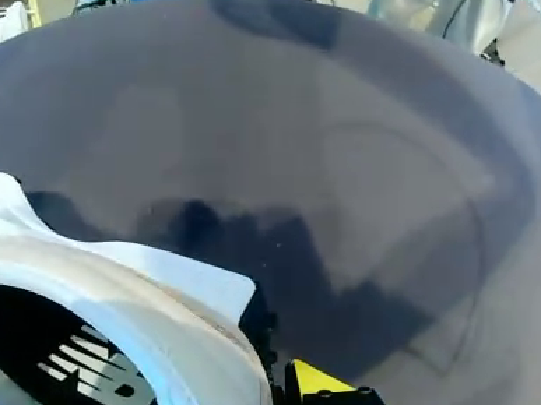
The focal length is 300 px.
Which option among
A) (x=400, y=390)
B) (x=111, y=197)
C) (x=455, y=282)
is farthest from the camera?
(x=455, y=282)

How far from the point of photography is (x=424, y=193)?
0.28 metres

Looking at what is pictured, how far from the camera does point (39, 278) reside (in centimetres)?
6.6

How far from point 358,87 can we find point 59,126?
11.55 inches

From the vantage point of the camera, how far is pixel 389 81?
0.29m

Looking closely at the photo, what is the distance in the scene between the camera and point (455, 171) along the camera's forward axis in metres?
0.29

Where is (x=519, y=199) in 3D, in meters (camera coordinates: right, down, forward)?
(0.361, -0.023, 0.319)

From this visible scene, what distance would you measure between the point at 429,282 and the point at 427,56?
0.28 metres

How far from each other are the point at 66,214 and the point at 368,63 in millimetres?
333

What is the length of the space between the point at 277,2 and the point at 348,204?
9.55 inches

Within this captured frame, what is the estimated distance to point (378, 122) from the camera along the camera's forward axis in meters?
0.28

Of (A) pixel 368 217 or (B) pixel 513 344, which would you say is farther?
(B) pixel 513 344

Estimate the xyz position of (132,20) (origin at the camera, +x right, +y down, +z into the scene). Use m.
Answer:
(-0.144, -0.203, 0.248)

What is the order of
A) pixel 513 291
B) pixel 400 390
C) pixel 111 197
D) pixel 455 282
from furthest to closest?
1. pixel 513 291
2. pixel 455 282
3. pixel 400 390
4. pixel 111 197

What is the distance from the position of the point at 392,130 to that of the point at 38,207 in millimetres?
345

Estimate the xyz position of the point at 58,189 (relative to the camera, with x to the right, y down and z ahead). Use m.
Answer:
(-0.185, -0.019, 0.211)

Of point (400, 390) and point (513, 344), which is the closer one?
point (400, 390)

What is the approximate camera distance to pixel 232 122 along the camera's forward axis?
0.818 feet

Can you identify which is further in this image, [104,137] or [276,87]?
[276,87]

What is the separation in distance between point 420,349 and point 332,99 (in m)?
0.27

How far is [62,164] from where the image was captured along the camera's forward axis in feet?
0.70

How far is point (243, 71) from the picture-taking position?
0.851 feet

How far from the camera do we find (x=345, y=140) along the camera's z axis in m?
0.27
